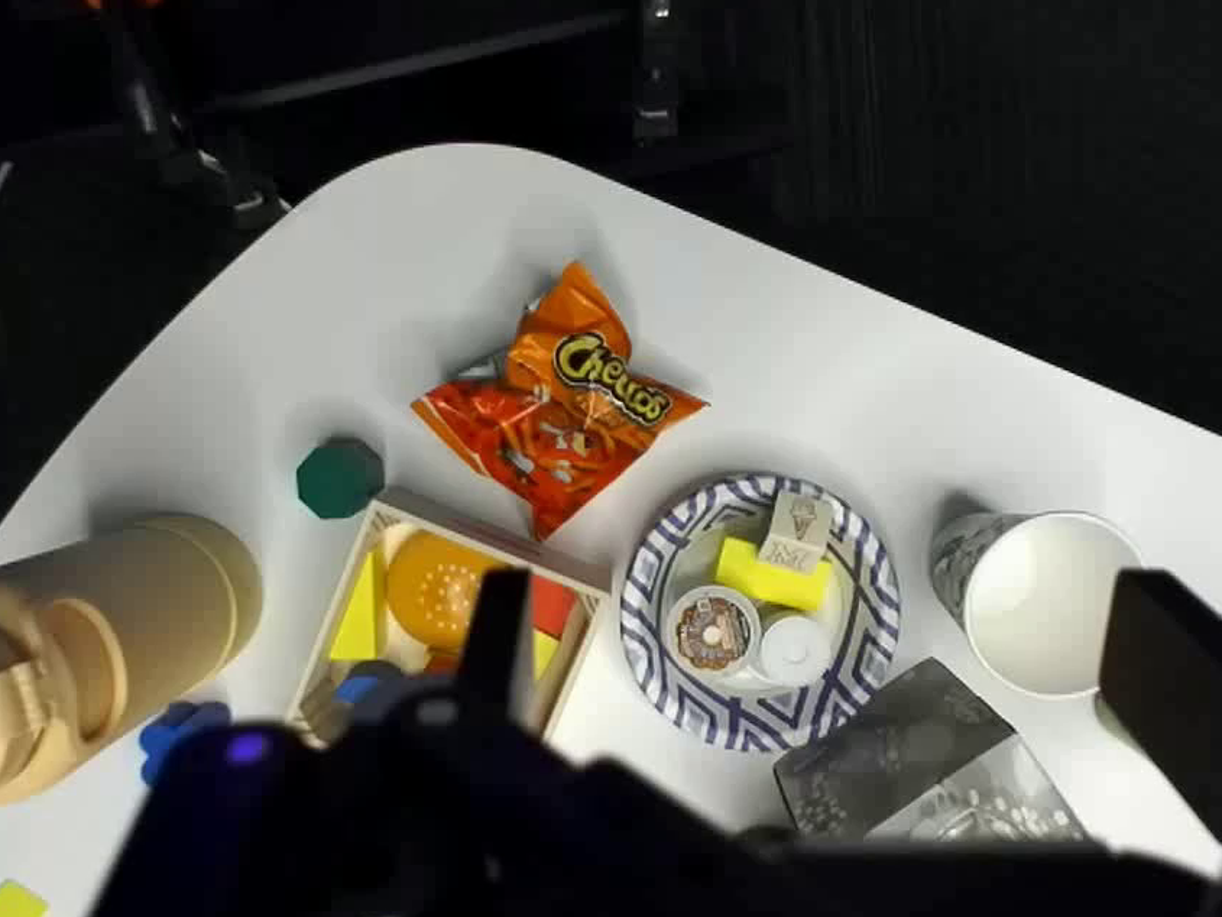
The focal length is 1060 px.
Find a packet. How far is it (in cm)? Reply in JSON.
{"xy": [560, 404], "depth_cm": 56.5}
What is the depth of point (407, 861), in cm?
11.6
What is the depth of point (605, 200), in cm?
58.3
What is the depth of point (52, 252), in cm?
120.1
